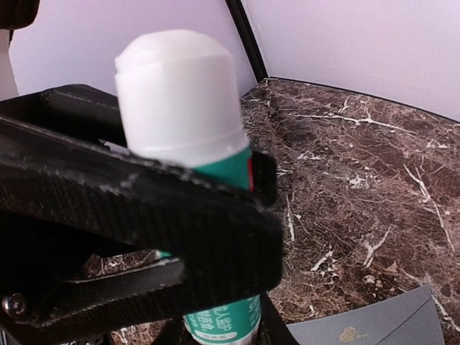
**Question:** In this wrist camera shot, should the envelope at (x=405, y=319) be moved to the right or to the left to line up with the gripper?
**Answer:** left

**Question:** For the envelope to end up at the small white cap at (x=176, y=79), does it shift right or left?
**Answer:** left

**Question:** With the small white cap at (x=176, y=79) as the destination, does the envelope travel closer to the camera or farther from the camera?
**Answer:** closer

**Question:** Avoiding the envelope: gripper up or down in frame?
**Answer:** up

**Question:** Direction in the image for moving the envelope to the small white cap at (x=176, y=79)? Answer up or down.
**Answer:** up

